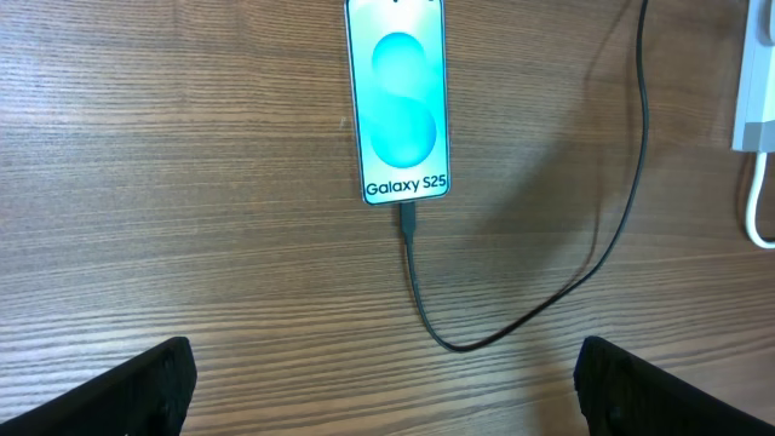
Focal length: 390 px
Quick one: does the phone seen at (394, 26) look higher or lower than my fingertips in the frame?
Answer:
Higher.
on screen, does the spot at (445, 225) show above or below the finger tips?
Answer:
Above.
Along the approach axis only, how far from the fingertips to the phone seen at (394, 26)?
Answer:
23.2 centimeters.
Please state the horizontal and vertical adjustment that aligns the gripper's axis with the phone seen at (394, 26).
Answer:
0.4 centimeters right, 7.3 centimeters up.
